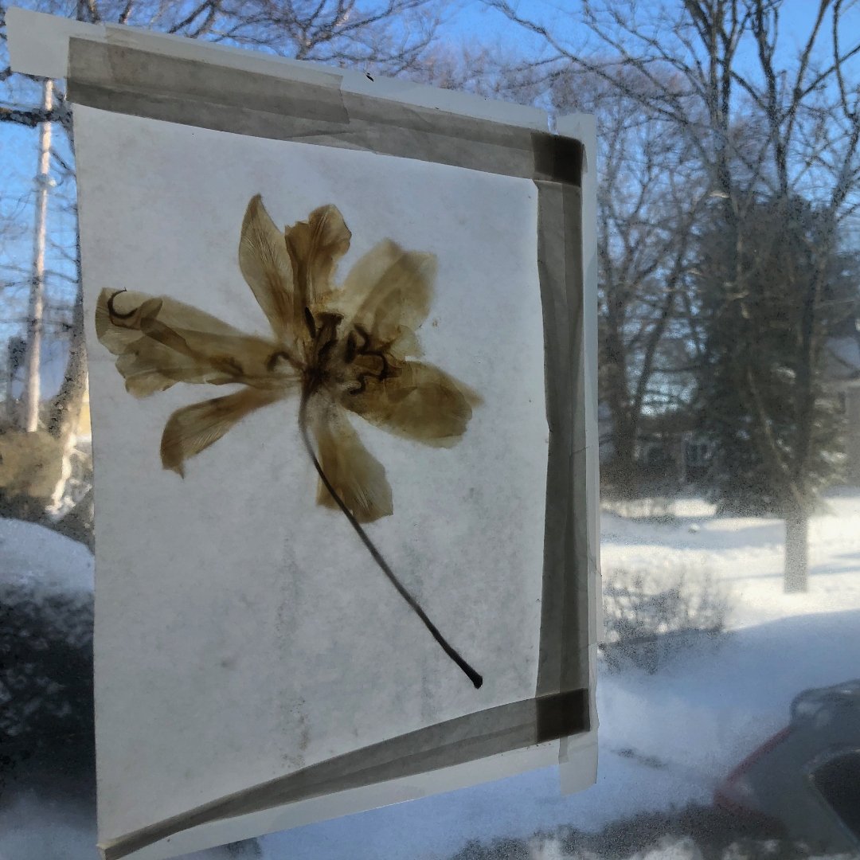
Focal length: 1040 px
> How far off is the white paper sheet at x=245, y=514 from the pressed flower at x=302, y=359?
2.3 inches
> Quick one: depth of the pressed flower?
14.9 inches
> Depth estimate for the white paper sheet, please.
14.7 inches
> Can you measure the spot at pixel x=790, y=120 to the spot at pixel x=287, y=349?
9.9 inches
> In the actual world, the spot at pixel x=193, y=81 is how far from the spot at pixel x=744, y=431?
10.5 inches
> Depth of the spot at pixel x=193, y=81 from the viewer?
14.6 inches
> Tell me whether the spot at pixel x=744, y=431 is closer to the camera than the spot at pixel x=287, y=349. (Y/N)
N
